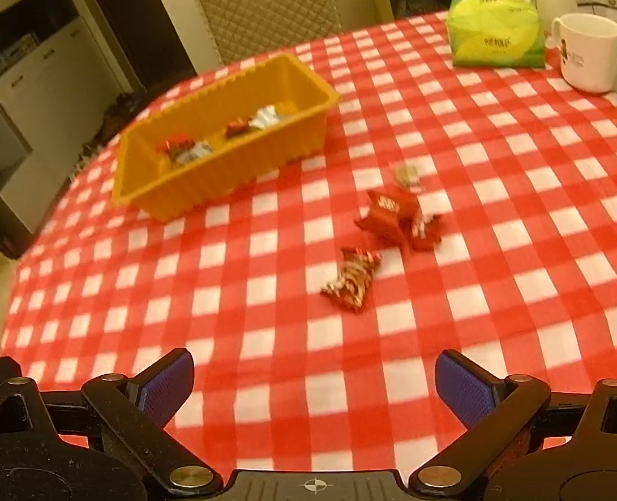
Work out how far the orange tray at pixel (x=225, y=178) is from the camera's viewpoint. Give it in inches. 18.1 in
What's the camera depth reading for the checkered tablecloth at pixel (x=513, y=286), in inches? 11.4 in
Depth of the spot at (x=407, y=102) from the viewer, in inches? 19.6 in
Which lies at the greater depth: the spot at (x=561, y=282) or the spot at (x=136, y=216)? the spot at (x=136, y=216)
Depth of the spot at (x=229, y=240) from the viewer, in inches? 16.6 in
